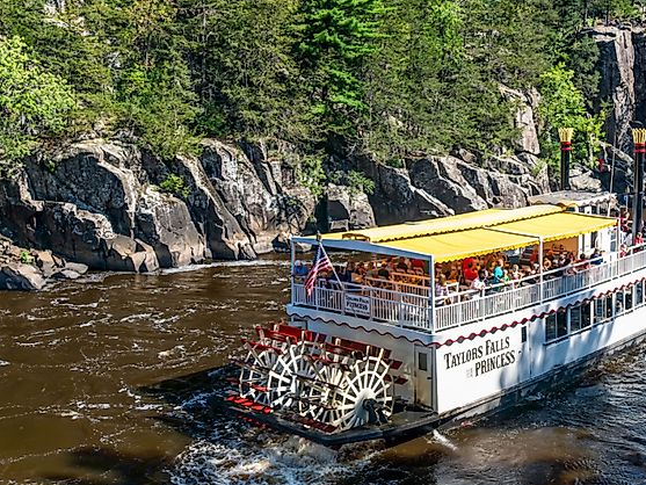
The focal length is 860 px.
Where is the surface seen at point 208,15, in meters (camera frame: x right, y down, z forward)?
(-8.00, -15.84, 61.11)

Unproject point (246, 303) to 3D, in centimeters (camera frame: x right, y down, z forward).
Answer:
(-349, 279, 3966)

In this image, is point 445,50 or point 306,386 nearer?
point 306,386

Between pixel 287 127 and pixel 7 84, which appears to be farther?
pixel 287 127

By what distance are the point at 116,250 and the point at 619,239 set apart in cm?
2639

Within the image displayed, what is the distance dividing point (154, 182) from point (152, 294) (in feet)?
38.2

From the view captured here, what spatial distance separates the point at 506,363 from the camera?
25324 mm

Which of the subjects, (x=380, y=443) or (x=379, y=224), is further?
(x=379, y=224)

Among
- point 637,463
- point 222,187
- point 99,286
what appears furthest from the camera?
point 222,187

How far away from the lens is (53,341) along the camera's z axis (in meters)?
34.1

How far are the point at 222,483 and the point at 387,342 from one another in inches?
240

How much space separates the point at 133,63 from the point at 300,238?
37527 millimetres

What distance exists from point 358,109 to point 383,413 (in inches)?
1653

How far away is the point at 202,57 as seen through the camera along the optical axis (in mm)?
60758

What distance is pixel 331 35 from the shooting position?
61482mm

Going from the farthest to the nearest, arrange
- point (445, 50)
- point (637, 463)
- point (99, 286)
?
point (445, 50), point (99, 286), point (637, 463)

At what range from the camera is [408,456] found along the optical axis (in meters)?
22.6

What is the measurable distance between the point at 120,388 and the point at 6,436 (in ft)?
14.8

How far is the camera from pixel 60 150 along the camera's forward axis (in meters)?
48.9

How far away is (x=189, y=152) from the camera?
2098 inches

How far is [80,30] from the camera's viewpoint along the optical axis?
5698 cm

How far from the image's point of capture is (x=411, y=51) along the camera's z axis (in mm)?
67512

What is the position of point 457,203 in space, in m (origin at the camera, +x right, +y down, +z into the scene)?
(9.31, -2.69, 59.48)
